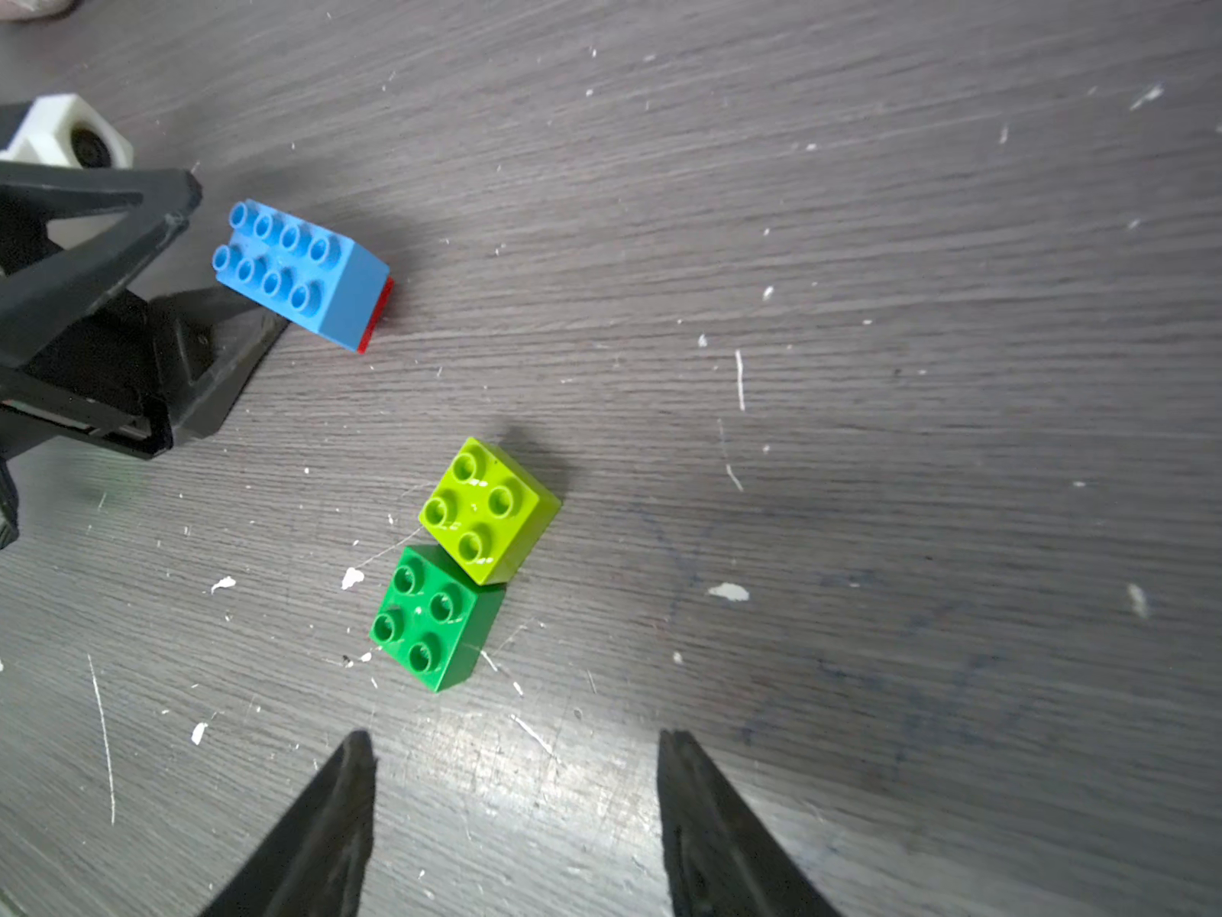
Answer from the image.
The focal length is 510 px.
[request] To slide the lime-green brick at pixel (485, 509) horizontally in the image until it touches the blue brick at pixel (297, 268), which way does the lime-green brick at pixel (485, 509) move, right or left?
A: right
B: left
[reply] B
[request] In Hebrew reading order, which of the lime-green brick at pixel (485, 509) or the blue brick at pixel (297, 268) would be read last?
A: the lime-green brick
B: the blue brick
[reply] B
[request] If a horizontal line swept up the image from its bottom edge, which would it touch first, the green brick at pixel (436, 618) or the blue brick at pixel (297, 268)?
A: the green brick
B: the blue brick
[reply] A
